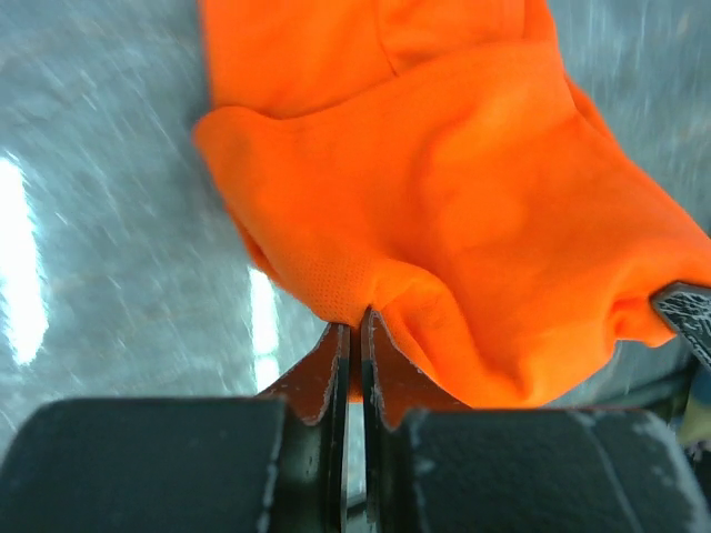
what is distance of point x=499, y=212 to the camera about 21.7 centimeters
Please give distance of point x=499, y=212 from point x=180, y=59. about 17.3 centimeters
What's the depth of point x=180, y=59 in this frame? about 20.8 centimeters
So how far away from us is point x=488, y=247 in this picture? about 21.0 centimeters
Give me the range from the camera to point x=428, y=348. about 16.9 centimeters
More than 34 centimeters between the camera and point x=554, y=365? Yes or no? no
